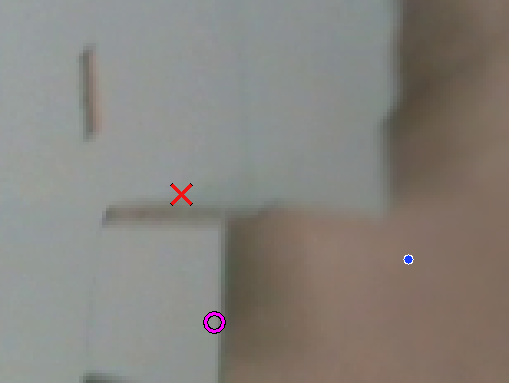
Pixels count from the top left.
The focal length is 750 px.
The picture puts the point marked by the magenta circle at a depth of 15.6 cm.
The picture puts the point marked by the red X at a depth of 16.3 cm.
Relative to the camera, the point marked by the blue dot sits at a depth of 13.8 cm.
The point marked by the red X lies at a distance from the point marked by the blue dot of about 5.2 cm.
